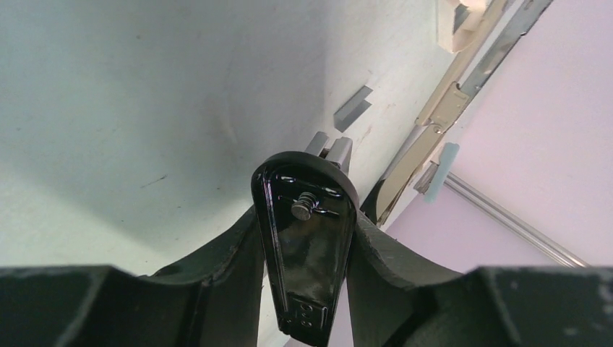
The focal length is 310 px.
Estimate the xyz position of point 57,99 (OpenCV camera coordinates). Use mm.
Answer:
(-54, -16, 66)

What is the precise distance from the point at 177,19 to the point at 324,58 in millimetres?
68

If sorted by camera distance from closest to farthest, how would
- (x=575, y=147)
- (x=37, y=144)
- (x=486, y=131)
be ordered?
(x=37, y=144), (x=575, y=147), (x=486, y=131)

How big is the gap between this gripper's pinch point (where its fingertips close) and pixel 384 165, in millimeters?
208

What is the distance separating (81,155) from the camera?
7.7 cm

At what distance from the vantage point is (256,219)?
0.398 ft

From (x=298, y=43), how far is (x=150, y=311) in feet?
0.32

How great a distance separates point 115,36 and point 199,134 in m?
0.04

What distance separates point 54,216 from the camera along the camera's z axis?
82 millimetres

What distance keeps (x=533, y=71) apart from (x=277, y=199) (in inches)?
24.27

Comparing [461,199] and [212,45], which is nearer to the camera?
[212,45]

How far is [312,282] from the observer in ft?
0.46

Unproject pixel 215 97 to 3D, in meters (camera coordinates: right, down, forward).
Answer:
(-0.029, -0.024, 0.098)

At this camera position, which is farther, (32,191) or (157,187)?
(157,187)

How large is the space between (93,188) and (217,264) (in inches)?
1.64

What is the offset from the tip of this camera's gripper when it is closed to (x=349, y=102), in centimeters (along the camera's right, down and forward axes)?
(2.4, -5.8, 2.3)

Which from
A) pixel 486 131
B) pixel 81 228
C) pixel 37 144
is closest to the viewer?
pixel 37 144

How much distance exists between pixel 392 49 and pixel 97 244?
16.4 centimetres

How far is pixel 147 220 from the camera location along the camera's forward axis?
0.358ft

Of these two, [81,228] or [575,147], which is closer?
[81,228]

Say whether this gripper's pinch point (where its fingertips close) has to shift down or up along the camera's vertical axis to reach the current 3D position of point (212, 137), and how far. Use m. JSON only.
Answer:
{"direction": "up", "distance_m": 0.031}

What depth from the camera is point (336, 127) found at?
179 mm

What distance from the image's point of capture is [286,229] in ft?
0.41

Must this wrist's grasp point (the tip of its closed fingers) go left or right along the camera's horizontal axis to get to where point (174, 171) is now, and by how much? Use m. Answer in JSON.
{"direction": "left", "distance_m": 0.044}

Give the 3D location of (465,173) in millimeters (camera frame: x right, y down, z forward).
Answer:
(430, -4, 841)

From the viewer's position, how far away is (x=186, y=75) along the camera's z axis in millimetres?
86

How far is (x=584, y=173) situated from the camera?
23.54 inches
